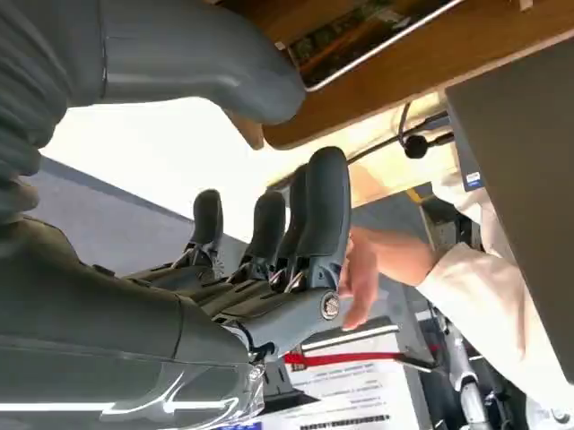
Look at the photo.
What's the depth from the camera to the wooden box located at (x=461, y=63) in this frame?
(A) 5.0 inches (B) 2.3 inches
A
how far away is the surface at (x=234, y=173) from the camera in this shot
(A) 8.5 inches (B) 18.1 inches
B
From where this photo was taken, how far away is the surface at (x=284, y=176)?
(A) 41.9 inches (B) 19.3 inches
B
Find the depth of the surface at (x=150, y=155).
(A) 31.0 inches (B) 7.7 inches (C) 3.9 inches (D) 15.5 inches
D
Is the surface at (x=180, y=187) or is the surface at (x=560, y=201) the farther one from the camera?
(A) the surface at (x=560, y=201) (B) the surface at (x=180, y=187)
B
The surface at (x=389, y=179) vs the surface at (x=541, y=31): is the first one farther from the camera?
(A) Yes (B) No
A
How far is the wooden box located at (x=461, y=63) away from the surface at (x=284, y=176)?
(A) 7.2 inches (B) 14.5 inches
B
